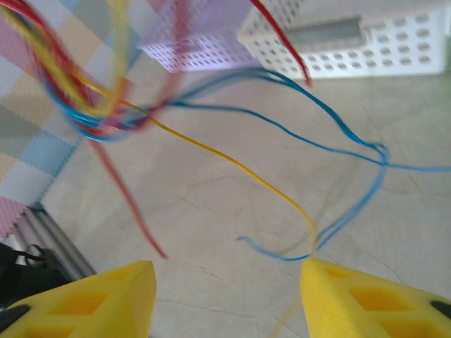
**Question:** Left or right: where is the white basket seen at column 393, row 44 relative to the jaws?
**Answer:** The answer is right.

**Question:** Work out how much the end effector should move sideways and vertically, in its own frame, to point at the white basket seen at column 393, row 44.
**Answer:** Move 15 cm to the right and 7 cm up.

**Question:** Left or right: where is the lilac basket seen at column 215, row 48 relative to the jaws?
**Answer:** The answer is left.

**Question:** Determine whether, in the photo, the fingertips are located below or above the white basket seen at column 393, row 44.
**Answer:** The fingertips appear below the white basket seen at column 393, row 44 in the photo.

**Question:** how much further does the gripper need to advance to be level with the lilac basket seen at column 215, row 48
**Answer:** Still 38 cm.

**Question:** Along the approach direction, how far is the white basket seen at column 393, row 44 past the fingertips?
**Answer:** Around 20 cm to go.

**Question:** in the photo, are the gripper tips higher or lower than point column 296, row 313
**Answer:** In the photo, the gripper tips appear higher than point column 296, row 313.

